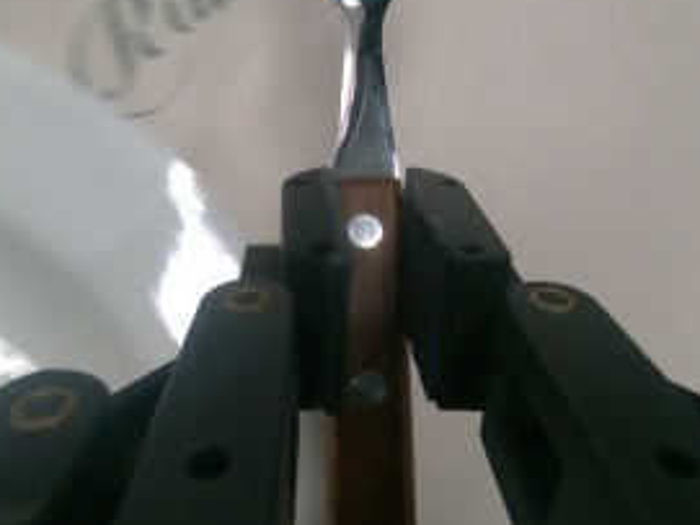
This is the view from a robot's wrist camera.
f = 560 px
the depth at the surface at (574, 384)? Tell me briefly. It's roughly 0.06 metres from the lens.
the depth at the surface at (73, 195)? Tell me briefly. It's roughly 0.11 metres from the lens.
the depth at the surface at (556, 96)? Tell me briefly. It's roughly 0.17 metres from the lens.
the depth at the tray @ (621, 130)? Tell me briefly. It's roughly 0.17 metres from the lens.
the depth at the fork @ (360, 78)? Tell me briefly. It's roughly 0.11 metres from the lens.
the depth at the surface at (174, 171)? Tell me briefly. It's roughly 0.11 metres from the lens.
